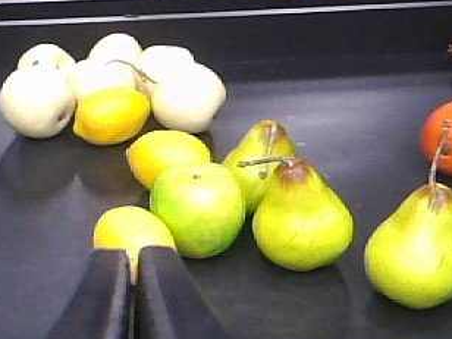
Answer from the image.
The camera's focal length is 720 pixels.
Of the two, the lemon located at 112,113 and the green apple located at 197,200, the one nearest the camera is the green apple.
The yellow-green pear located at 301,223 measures 75 millimeters across.
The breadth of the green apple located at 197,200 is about 67 millimeters.
